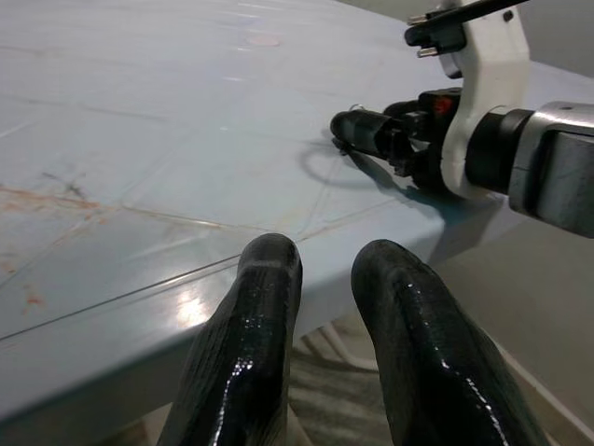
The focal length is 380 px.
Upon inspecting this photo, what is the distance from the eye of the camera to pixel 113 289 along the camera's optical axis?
0.537 feet

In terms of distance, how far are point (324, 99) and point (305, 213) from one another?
187mm

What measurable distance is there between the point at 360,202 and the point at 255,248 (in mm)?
151

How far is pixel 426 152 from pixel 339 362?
76.0 cm

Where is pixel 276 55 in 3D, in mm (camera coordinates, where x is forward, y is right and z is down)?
(478, -26, -212)

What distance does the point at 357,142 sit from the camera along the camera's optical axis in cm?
26.5

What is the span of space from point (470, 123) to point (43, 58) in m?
0.42

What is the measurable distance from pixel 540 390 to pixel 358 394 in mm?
417

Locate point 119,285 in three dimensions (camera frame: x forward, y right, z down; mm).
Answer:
(165, -77, 27)

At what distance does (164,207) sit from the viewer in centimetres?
21.1

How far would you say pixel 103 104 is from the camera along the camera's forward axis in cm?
31.0

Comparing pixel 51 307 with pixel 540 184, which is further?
pixel 540 184

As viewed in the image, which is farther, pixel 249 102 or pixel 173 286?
pixel 249 102

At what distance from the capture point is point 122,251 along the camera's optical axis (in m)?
0.18

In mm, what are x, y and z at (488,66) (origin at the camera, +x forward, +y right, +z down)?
(192, 98, -80)

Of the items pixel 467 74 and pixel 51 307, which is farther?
pixel 467 74

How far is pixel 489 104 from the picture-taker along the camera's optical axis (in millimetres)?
203

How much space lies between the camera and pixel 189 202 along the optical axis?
0.22 m

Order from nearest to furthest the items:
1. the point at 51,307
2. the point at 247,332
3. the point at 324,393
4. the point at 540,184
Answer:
the point at 247,332 → the point at 51,307 → the point at 540,184 → the point at 324,393

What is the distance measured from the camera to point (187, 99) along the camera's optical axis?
1.099 ft

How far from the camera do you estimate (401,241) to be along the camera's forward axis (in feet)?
0.69

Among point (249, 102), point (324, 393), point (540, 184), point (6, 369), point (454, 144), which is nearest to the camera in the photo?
point (6, 369)

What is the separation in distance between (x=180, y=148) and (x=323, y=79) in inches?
8.44
